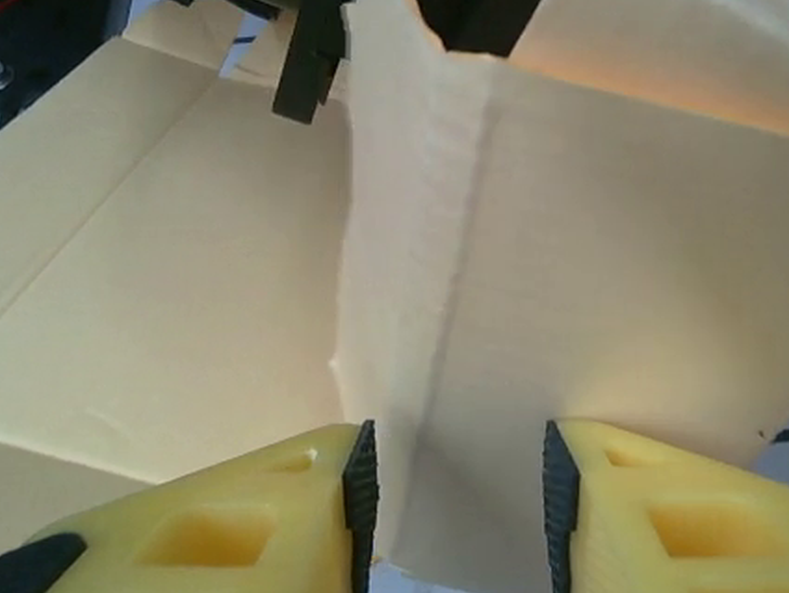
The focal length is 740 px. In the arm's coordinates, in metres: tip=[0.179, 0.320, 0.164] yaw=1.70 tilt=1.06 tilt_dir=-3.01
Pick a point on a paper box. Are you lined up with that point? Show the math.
Paper box: at (637, 225)
Where the gripper would land if lowered straight down: (461, 462)
Error right in the image ~ 0.018 m
Error up in the image ~ 0.015 m
Image right, in the arm's axes = (cos(yaw), sin(yaw)) = (cos(1.70), sin(1.70)) = (-0.129, 0.992)
Image up, in the arm's axes = (-sin(yaw), cos(yaw)) = (-0.992, -0.129)
Move = error right * image right + error up * image up = 0.018 * (-0.129, 0.992) + 0.015 * (-0.992, -0.129) = (-0.017, 0.016) m
Target = tip + move = (0.179, 0.320) + (-0.017, 0.016) = (0.162, 0.336) m
Distance to move = sqrt((-0.017)**2 + 0.016**2) = 0.023 m
Lined up (within 0.02 m)? 0.023 >= 0.02, so no
